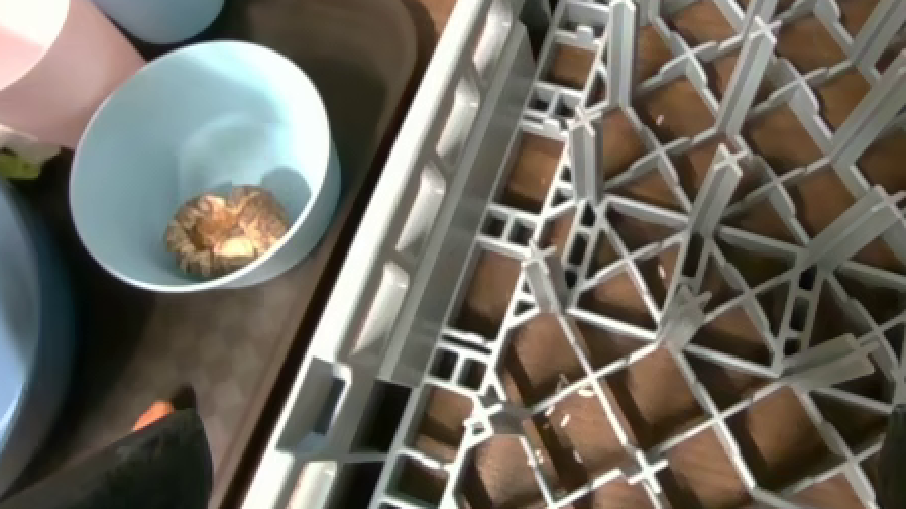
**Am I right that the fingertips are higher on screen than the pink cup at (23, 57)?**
No.

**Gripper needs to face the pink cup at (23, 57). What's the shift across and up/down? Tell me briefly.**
Approximately 0.233 m to the left and 0.020 m up.

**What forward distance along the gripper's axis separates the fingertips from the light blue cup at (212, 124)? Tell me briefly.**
Roughly 0.259 m ahead of the tips.

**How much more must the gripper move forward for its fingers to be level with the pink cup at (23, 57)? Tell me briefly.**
The pink cup at (23, 57): 0.217 m.

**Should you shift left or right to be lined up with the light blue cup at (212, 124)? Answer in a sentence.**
I'd say left.

